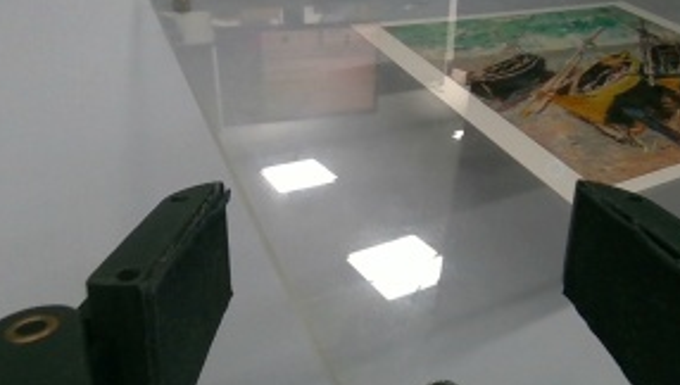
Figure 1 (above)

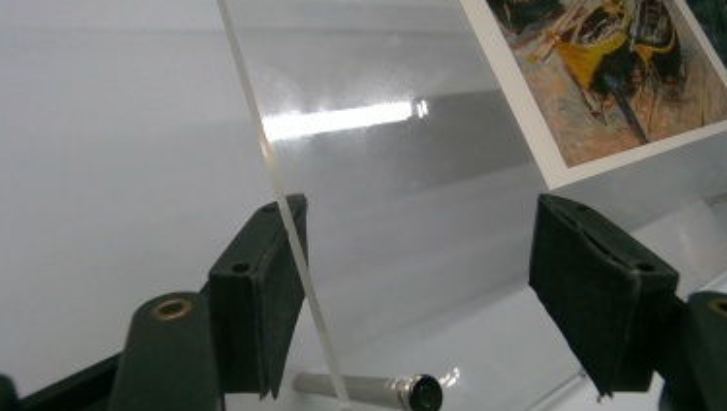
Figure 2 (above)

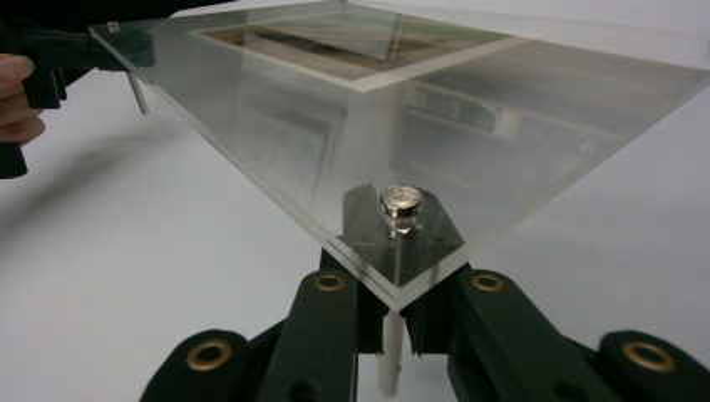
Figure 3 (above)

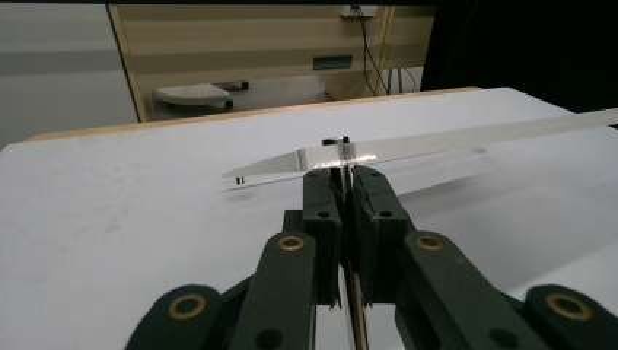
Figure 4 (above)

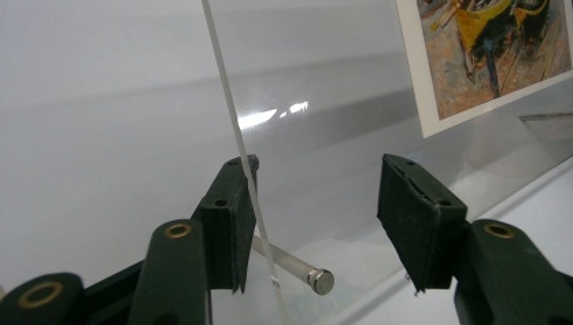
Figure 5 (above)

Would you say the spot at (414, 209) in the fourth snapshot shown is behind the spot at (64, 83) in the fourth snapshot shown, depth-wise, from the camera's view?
No
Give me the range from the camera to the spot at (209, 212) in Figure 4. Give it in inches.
11.1
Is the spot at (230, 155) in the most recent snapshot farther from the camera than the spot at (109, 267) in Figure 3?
No
